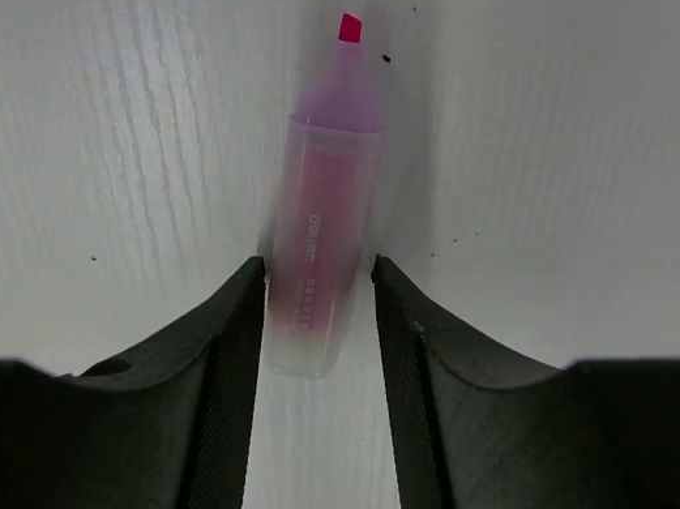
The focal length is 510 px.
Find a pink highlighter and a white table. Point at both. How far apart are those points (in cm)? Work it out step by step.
Pink highlighter: at (323, 226), depth: about 13.2 cm
White table: at (587, 142), depth: about 13.5 cm
Offset in the image plane: about 7.4 cm
Depth offset = 13.5 - 13.2 = 0.3 cm
Straight-line distance = sqrt(offset in the image plane^2 + depth offset^2) = sqrt(7.4^2 + 0.3^2) = 7.4 cm
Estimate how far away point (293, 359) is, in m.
0.152
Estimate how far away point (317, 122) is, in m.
0.122
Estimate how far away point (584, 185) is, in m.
0.140
